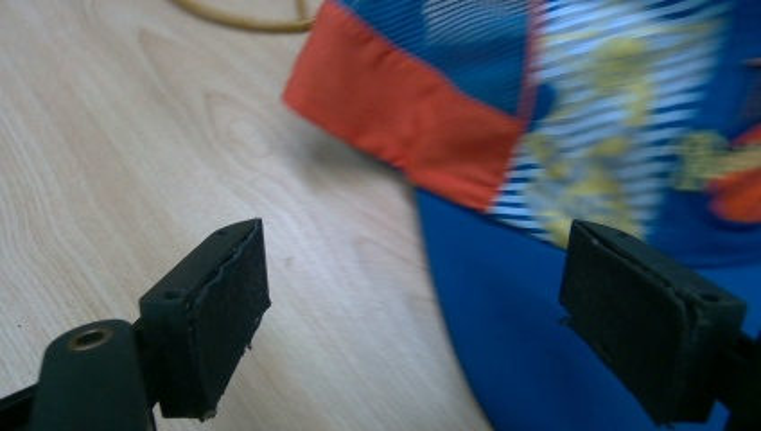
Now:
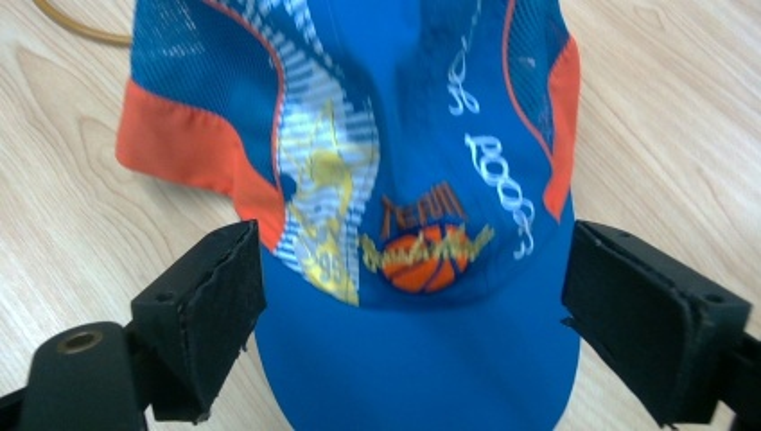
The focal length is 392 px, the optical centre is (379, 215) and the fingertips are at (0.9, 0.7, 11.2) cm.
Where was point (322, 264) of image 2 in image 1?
[571, 212]
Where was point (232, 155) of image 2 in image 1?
[417, 106]
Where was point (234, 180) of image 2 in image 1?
[416, 136]
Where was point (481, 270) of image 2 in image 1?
out of view
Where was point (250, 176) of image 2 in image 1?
[457, 117]
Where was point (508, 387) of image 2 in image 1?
out of view
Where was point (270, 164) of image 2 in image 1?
[515, 78]
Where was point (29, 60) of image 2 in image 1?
[152, 41]
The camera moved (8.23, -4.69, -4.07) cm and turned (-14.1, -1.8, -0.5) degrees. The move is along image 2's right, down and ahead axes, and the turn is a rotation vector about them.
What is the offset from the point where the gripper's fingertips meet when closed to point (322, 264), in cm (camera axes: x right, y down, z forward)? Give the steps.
Same point in image 1: (571, 212)
Lens distortion: small
Without the rotation = (571, 212) rotated by (14.1, 1.8, 0.5) degrees = (594, 114)
Disparity in x = 594 - 322 = 272 px
Pixels from centre = 594 - 379 = 215 px
Depth = (focal length * move right - pixels from centre * move ahead) / disparity = (392 * 8.23 - 215 * (-4.07)) / 272 = (3226.16 - (-875.05)) / 272 = 4101.21 / 272 = 15.1 cm
Right of the camera = (x - centre x) * depth / focal length = (322 - 379) * 15.1 / 392 = -2.2 cm
Down from the camera = (y - centre y) * depth / focal length = (264 - 215) * 15.1 / 392 = 1.9 cm
From the fingertips = (right, down, depth) - fingertips = (-2.2, 1.9, 15.1) - (0.9, 0.7, 11.2) = (-3.1, 1.2, 3.9) cm
Between the fingers? no
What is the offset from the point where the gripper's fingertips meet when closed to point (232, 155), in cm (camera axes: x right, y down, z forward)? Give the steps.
Same point in image 1: (417, 106)
Lens distortion: small
Without the rotation = (417, 106) rotated by (14.1, 1.8, 0.5) degrees = (436, -8)
Disparity in x = 436 - 232 = 204 px
Pixels from centre = 436 - 379 = 57 px
Depth = (focal length * move right - pixels from centre * move ahead) / disparity = (392 * 8.23 - 57 * (-4.07)) / 204 = (3226.16 - (-231.99)) / 204 = 3458.15 / 204 = 17.0 cm
Right of the camera = (x - centre x) * depth / focal length = (232 - 379) * 17.0 / 392 = -6.4 cm
Down from the camera = (y - centre y) * depth / focal length = (155 - 215) * 17.0 / 392 = -2.6 cm
From the fingertips = (right, down, depth) - fingertips = (-6.4, -2.6, 17.0) - (0.9, 0.7, 11.2) = (-7.3, -3.3, 5.8) cm
Between the fingers? no
